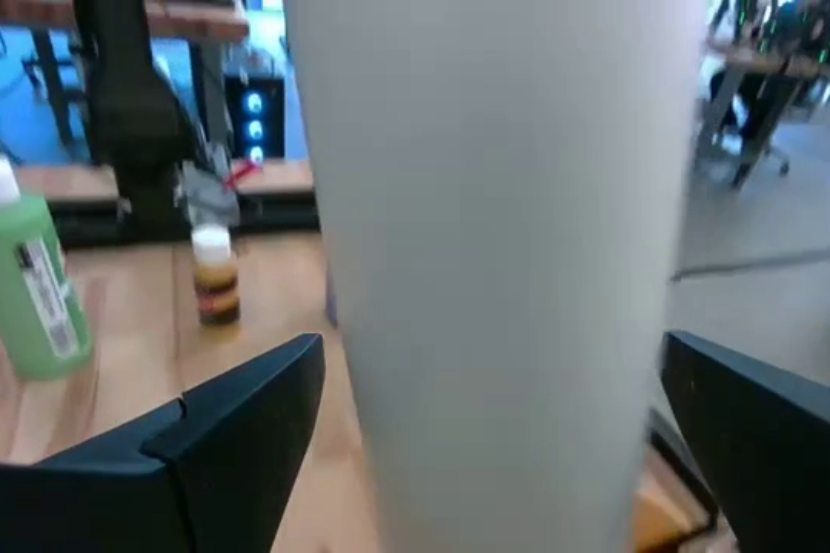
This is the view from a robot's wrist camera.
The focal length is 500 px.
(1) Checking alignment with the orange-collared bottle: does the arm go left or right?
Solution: left
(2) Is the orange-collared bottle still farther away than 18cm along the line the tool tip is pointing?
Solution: yep
